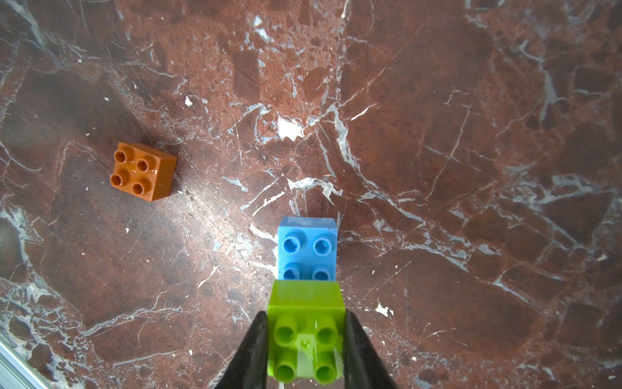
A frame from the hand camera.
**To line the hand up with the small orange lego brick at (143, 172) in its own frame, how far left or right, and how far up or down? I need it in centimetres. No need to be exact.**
In gripper coordinates, pointing the fingers straight at the small orange lego brick at (143, 172) calls for a shift of 11 cm left and 3 cm up.

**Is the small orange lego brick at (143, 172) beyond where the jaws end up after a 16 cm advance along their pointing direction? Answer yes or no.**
No.

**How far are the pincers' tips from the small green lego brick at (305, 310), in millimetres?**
The small green lego brick at (305, 310) is 12 mm away.

